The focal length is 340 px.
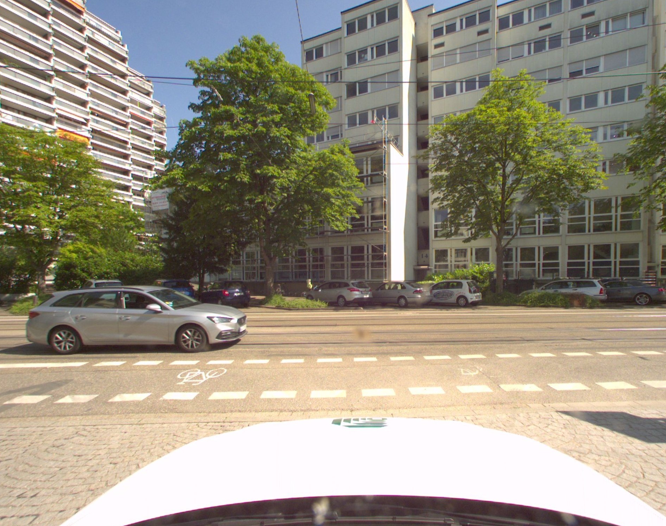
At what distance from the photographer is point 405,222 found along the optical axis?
29.6 metres

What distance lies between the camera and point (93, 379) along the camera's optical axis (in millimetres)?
5782

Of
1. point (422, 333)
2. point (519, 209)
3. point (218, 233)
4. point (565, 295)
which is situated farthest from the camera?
point (218, 233)

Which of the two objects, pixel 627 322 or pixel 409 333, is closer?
pixel 409 333

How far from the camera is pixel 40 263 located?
827 inches

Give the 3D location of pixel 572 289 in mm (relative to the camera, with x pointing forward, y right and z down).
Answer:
(17941, 13310, 1419)

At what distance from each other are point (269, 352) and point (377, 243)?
805 inches

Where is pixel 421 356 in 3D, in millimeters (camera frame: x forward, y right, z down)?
(6613, 1791, 1853)

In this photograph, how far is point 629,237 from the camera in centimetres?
2563

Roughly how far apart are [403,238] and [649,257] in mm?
21956

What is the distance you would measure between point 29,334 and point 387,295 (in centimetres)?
1476

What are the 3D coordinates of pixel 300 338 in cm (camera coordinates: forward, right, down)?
(874, -82, 195)

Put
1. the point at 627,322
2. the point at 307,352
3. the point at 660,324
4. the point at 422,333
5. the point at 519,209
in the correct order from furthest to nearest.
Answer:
the point at 519,209 → the point at 627,322 → the point at 660,324 → the point at 422,333 → the point at 307,352

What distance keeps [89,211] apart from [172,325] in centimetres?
1660

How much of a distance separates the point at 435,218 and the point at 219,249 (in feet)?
65.9

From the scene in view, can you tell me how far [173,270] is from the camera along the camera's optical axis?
23.5m

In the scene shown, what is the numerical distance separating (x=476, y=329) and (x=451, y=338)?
194cm

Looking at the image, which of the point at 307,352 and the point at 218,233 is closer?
the point at 307,352

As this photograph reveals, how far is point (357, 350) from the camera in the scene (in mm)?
7304

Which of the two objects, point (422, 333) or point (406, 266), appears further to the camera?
point (406, 266)

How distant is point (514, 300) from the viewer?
18.2 m

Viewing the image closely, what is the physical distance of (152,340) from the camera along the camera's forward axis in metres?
7.58

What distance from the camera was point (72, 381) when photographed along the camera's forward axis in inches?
223
